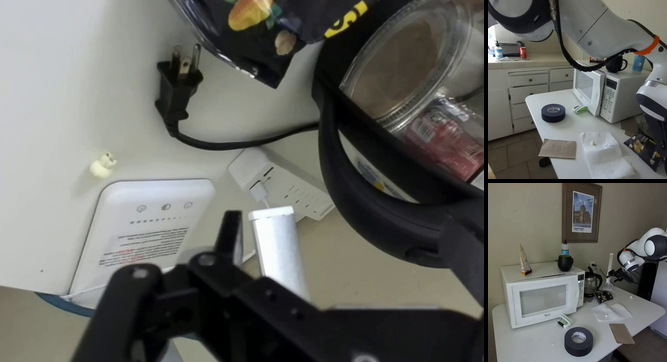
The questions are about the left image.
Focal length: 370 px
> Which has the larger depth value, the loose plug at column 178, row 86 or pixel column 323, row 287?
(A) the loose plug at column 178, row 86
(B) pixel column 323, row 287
(B) pixel column 323, row 287
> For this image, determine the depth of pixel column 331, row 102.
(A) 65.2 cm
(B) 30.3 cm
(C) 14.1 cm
(B) 30.3 cm
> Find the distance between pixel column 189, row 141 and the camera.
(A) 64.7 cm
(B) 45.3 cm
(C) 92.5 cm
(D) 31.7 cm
(D) 31.7 cm
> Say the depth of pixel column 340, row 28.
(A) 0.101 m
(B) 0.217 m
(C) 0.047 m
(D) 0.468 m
(B) 0.217 m
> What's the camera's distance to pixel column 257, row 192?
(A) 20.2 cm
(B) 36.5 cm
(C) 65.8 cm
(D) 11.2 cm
(B) 36.5 cm
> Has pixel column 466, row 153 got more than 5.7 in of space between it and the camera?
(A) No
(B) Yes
(B) Yes
